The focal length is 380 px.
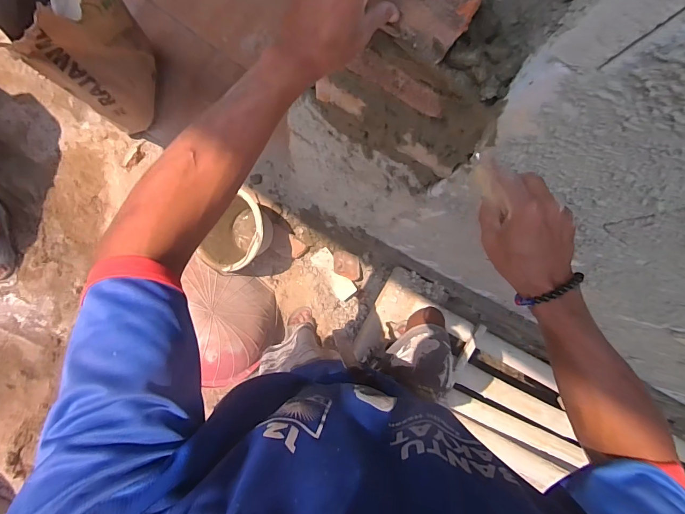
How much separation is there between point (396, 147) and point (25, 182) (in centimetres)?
145.8

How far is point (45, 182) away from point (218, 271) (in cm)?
84.6

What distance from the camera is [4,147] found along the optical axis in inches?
52.64

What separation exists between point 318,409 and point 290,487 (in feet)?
0.350

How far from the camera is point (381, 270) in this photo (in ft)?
4.620

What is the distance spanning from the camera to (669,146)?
1.177 feet

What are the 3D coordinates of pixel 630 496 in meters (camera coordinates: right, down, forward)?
(0.248, 0.206, 0.318)

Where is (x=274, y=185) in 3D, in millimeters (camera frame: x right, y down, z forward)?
(-240, -252, 1348)

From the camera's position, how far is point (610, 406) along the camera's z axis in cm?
35.0

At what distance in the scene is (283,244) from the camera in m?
1.354

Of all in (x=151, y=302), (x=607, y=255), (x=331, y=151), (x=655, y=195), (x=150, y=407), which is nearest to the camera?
(x=150, y=407)

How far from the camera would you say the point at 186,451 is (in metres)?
0.249

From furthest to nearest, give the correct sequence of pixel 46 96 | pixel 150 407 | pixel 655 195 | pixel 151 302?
pixel 46 96 → pixel 655 195 → pixel 151 302 → pixel 150 407

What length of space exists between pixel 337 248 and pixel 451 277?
1.349ft

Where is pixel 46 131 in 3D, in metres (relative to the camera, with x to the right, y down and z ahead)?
(-1.063, -0.448, 1.383)

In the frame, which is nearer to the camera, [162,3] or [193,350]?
[193,350]

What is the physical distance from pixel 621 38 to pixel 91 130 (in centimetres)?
152.0

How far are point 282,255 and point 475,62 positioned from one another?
104.6cm

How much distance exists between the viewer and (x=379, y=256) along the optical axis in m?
1.407

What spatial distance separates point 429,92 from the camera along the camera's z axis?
0.479 m

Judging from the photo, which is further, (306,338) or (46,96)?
(46,96)

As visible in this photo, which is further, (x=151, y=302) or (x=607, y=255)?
(x=607, y=255)

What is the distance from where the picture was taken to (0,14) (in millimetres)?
926
